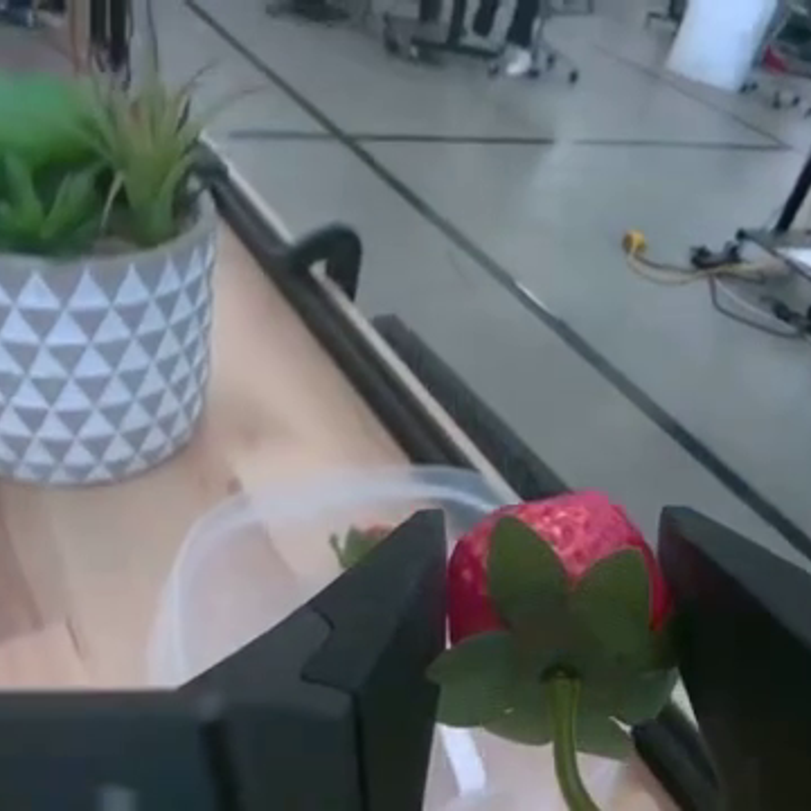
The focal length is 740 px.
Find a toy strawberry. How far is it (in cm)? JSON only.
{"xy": [550, 674], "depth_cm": 9.7}
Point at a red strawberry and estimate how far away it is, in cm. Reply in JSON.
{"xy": [580, 521], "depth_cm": 10.1}
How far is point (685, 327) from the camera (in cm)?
261.0
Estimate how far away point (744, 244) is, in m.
3.22
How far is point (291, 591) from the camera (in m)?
0.34
